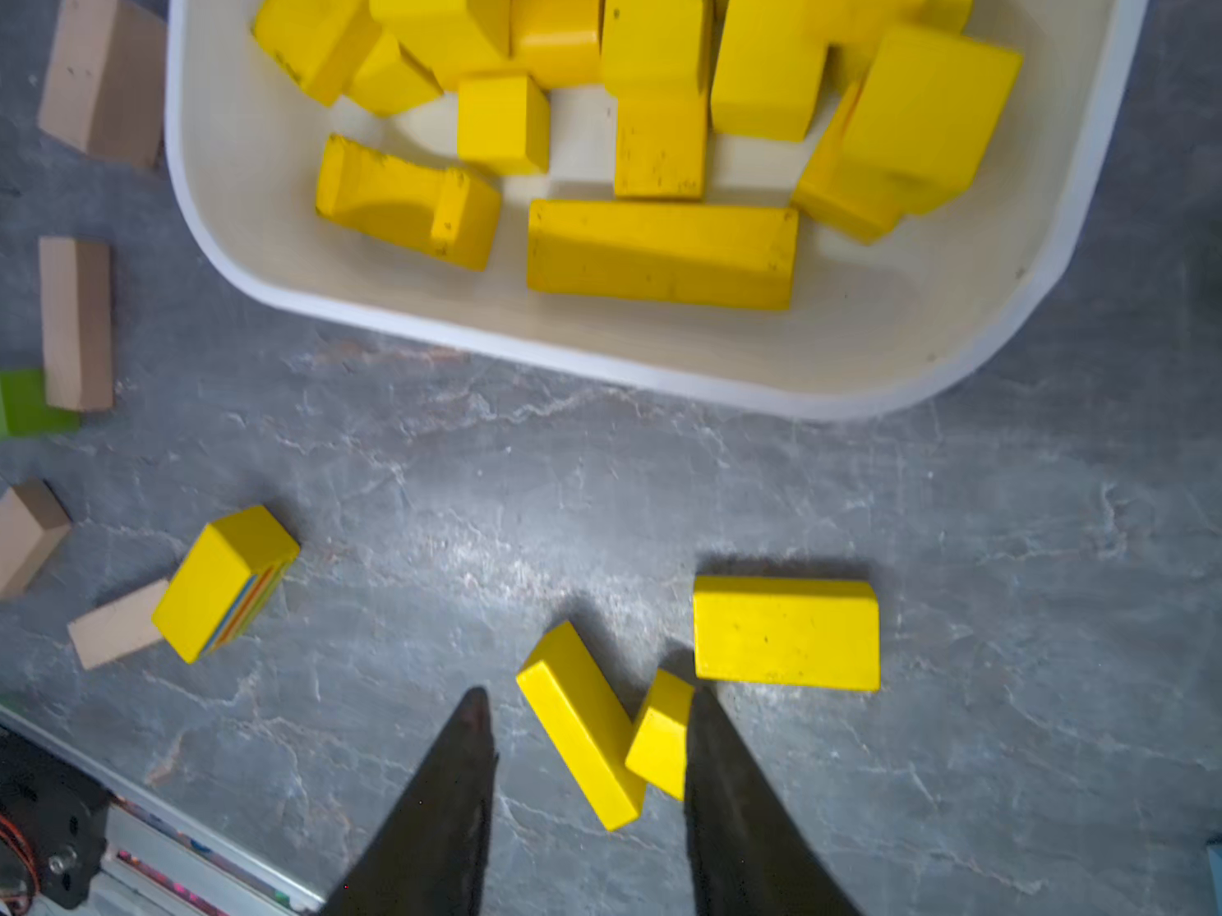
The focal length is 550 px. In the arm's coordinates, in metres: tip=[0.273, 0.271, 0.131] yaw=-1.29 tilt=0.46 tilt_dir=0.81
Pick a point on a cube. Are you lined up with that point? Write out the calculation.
Cube: at (236, 564)
Spot straight below the gripper: (660, 531)
Offset right in the image ≈ -0.170 m
Offset up in the image ≈ -0.019 m
Image right, in the arm's axes = (cos(yaw), sin(yaw)) = (cos(-1.29), sin(-1.29)) = (0.277, -0.961)
Image up, in the arm's axes = (-sin(yaw), cos(yaw)) = (0.961, 0.277)
Move = offset right × image right + offset up × image up = -0.170 × (0.277, -0.961) + (-0.019) × (0.961, 0.277) = (-0.065, 0.158) m
Goal = tip + move = (0.273, 0.271) + (-0.065, 0.158) = (0.208, 0.429) m
Distance to move = √((-0.065)² + 0.158²) = 0.171 m
Lined up (within 0.02 m)? 0.171 ≥ 0.02, so no
